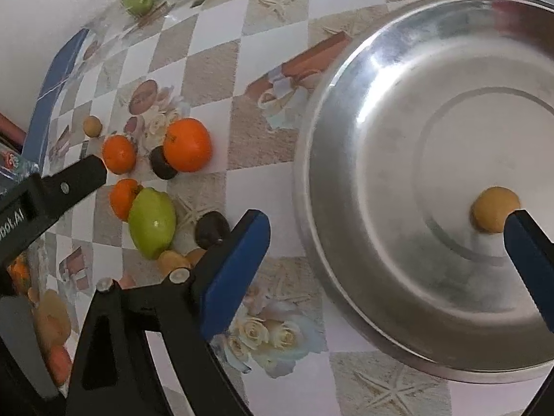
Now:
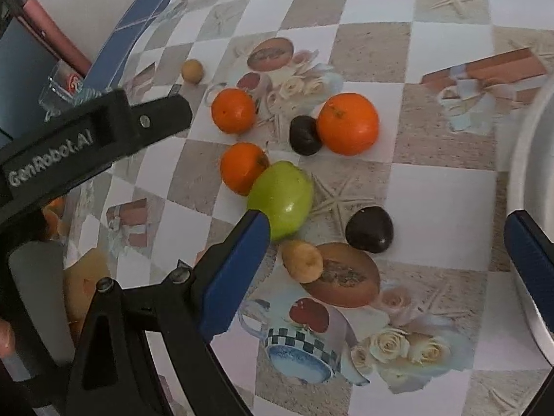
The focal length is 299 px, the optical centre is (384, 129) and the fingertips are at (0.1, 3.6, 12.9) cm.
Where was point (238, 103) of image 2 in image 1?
[118, 147]
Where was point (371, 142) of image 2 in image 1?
[206, 157]
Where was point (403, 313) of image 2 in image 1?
[256, 302]
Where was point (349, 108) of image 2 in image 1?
[178, 132]
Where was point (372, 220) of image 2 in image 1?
[209, 223]
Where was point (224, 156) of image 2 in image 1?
[112, 194]
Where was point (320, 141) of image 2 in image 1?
[170, 164]
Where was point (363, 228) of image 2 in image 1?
[203, 231]
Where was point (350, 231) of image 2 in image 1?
[196, 236]
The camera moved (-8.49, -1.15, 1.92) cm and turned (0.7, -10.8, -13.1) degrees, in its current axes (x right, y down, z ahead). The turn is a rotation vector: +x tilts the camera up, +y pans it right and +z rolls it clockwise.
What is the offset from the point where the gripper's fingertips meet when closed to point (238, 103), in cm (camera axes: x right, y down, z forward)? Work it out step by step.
Match in image 1: (118, 147)
Lens distortion: too large to triangulate
Depth by eye: about 20.8 cm
Right of the camera: about -11.2 cm
Down from the camera: about -2.1 cm
Offset = (right, down, depth) - fingertips = (-11.2, -2.1, 20.8) - (0.1, 3.6, 12.9) = (-11.3, -5.7, 7.9) cm
Between the fingers? no
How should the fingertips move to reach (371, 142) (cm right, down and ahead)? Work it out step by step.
Match in image 1: (206, 157)
Lens distortion: too large to triangulate
Depth by eye: about 18.5 cm
Right of the camera = (x - centre x) * depth / focal length = (371 - 384) * 18.5 / 299 = -0.8 cm
Down from the camera = (y - centre y) * depth / focal length = (142 - 129) * 18.5 / 299 = 0.8 cm
Offset = (right, down, depth) - fingertips = (-0.8, 0.8, 18.5) - (0.1, 3.6, 12.9) = (-0.9, -2.8, 5.6) cm
Between the fingers? no
